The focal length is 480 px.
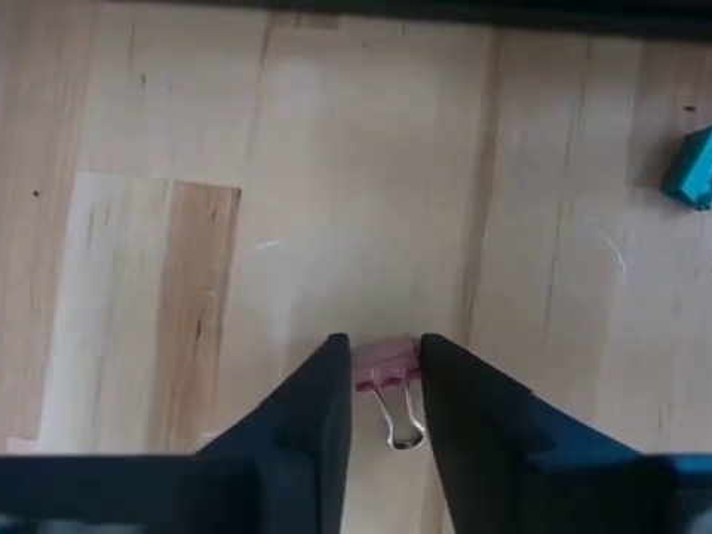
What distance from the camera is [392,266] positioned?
11.4 centimetres

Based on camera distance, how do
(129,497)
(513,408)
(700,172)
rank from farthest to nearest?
(700,172)
(513,408)
(129,497)

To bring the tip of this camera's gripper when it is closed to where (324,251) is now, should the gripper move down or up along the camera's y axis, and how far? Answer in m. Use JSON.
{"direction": "up", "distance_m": 0.024}

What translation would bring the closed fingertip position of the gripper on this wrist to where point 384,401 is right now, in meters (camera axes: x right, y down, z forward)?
(0.000, 0.011, 0.004)

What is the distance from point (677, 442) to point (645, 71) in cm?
8.4

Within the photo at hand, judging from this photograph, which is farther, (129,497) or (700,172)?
(700,172)

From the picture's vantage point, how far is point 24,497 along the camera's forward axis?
3.5 cm

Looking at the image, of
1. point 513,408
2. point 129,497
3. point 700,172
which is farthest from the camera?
point 700,172

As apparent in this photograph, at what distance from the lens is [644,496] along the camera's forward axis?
0.04 meters

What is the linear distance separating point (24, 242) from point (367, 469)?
10.4 centimetres

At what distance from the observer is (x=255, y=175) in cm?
11.7

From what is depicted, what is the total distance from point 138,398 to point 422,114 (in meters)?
0.10

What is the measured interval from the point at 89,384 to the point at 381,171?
0.296 ft

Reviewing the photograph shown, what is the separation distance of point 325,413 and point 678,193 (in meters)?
0.09

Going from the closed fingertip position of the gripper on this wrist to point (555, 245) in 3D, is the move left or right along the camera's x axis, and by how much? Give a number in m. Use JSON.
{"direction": "right", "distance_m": 0.039}

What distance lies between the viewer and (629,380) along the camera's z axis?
4.32 inches

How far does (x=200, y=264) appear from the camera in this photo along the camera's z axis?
118 millimetres

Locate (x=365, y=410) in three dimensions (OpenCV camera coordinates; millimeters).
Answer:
(2, 34, 114)

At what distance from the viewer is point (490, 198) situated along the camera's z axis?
0.371ft

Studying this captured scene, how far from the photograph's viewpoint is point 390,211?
4.51 inches

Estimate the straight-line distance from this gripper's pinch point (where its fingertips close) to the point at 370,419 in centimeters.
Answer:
1.7

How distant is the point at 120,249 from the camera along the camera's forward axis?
119mm

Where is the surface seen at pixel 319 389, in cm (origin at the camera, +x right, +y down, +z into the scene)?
(-0.6, 1.9, 7.6)

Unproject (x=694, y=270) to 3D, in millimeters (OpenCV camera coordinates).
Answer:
(76, 1, 109)

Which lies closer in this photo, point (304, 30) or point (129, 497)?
point (129, 497)

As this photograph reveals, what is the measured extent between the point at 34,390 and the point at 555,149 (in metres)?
0.14

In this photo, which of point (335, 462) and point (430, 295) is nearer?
point (335, 462)
